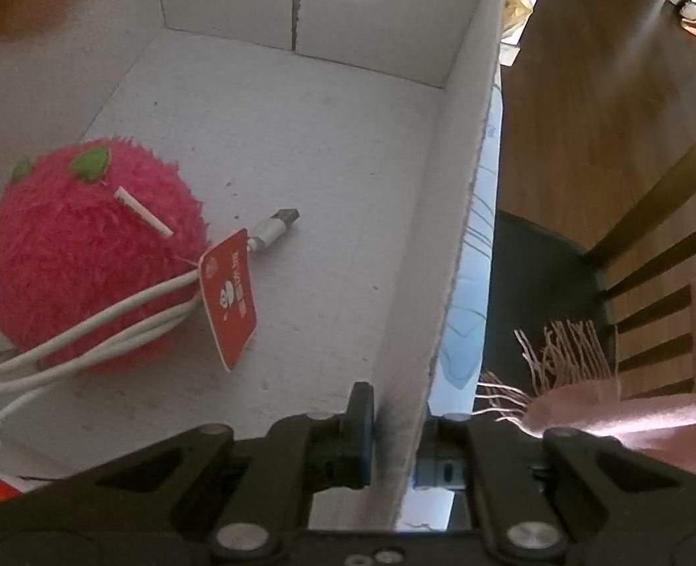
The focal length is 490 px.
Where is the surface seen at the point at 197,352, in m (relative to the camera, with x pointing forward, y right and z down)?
(0.217, -0.069, 0.031)

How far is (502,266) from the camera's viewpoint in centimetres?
63.7

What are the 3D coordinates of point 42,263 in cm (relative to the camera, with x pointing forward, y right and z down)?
(14.4, -10.4, -0.6)

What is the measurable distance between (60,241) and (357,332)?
0.135 meters

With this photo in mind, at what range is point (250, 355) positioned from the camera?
0.219 m

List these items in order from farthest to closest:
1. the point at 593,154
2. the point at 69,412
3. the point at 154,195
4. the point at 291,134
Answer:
the point at 593,154 > the point at 291,134 > the point at 69,412 > the point at 154,195

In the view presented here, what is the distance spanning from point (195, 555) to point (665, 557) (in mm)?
58

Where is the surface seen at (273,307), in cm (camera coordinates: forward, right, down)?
(23.0, -3.5, 1.2)

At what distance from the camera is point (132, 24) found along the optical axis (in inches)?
10.34

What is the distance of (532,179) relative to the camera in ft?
4.025

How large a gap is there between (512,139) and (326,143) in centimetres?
116.0

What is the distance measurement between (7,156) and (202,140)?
4.40 inches

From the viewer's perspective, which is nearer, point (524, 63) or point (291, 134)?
point (291, 134)

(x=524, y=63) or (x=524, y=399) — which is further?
(x=524, y=63)

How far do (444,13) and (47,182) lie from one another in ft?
0.701

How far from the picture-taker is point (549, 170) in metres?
1.246

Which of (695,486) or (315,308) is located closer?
(695,486)

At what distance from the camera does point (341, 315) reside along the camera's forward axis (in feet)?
0.755

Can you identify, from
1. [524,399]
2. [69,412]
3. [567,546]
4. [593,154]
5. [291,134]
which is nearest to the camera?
[567,546]

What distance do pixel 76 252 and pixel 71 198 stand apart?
0.062 feet

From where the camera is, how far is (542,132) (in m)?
1.306

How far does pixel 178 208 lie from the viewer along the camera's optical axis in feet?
0.562

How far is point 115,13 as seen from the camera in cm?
24.1
